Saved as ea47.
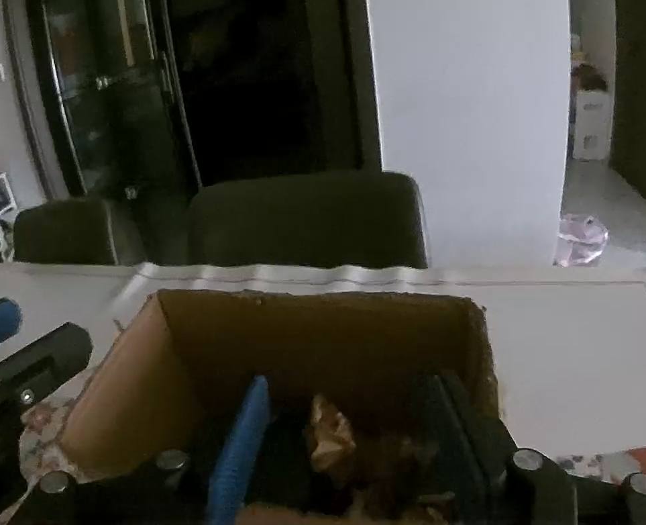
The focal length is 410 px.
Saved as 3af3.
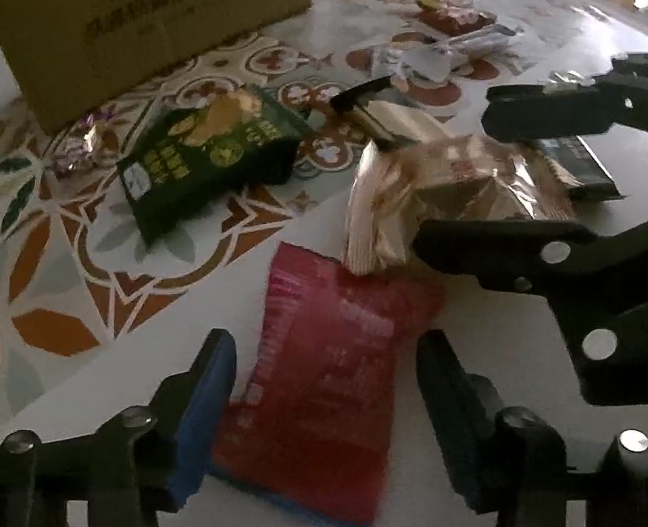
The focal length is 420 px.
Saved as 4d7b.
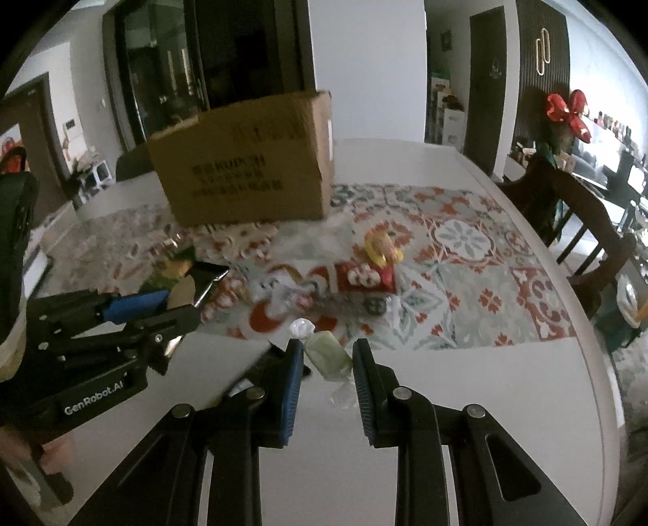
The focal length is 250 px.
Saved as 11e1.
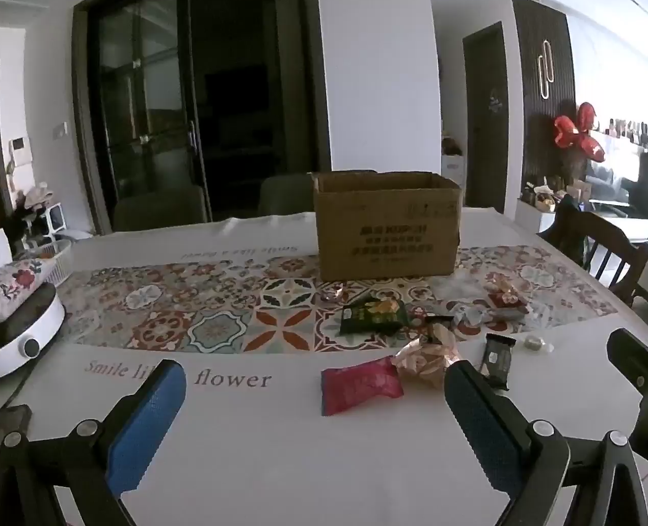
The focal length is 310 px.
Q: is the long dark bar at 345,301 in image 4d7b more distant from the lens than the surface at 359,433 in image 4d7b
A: yes
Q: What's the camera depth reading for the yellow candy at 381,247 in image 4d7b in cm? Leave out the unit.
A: 24
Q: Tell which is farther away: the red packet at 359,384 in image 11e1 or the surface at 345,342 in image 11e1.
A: surface at 345,342 in image 11e1
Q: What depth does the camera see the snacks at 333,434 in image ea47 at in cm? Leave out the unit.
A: 27
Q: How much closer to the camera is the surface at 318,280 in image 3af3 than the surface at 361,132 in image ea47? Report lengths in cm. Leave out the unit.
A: 109
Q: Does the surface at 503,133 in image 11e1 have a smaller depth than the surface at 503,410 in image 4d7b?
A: no
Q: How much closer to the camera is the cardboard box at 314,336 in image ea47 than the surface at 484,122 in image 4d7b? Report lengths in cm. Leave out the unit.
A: 177
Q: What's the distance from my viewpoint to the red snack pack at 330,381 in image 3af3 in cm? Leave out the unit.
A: 11
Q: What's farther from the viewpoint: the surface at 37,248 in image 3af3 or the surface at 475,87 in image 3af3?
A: surface at 475,87 in image 3af3
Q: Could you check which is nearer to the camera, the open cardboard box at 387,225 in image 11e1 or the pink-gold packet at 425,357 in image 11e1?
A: pink-gold packet
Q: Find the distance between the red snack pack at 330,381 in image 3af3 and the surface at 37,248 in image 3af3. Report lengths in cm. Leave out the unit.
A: 16
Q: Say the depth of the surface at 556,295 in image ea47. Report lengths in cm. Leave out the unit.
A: 45
